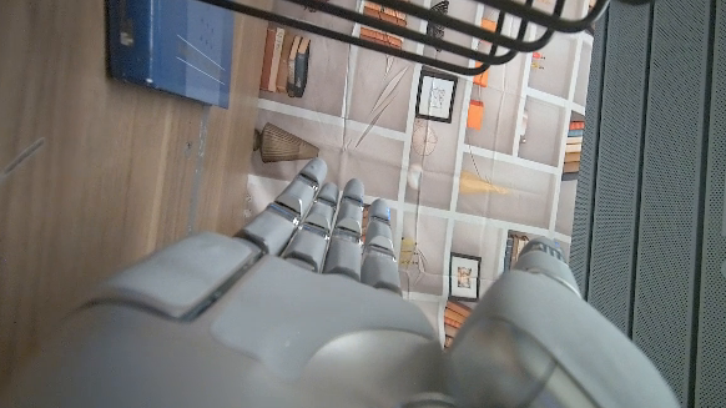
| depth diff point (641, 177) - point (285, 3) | 60.5 cm. |
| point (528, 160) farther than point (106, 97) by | 56.5 cm. |
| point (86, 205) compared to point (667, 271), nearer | Point (86, 205). |
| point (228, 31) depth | 29.8 cm. |
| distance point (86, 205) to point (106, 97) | 6.0 cm. |
